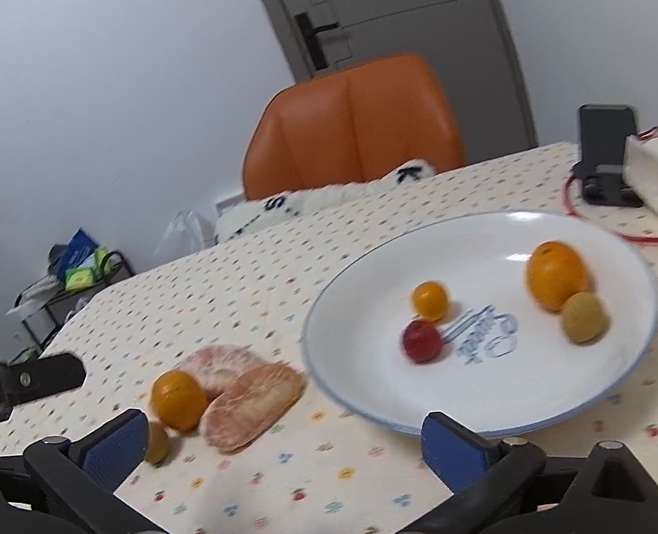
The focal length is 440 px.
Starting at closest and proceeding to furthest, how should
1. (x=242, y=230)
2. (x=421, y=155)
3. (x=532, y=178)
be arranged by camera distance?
(x=532, y=178) → (x=421, y=155) → (x=242, y=230)

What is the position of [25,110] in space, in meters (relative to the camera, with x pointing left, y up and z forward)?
(1.334, 0.748, 1.587)

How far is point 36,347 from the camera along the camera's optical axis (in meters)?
1.86

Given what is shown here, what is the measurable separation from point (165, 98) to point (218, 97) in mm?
221

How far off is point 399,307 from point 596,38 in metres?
1.16

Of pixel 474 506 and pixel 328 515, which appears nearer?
pixel 474 506

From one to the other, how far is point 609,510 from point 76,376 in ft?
0.66

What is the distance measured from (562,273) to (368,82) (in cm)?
68.1

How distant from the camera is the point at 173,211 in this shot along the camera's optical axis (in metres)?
1.83

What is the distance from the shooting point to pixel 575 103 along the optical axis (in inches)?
48.29

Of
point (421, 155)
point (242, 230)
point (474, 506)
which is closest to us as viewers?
point (474, 506)

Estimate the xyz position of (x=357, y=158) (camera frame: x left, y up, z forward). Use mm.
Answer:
(-58, 215, 870)

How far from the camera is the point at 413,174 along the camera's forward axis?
71.5 centimetres

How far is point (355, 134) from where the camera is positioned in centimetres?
85.8

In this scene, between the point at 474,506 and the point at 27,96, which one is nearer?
the point at 474,506

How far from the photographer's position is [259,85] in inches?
63.53

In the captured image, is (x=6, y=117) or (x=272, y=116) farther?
(x=6, y=117)

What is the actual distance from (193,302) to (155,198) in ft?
4.97

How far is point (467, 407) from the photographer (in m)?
0.21

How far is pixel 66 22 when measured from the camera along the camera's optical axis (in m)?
1.44

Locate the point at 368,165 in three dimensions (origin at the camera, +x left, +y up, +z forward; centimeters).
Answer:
(-7.8, 19.7, 85.6)

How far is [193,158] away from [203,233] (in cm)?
33.6

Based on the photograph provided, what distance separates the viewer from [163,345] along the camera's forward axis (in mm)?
382
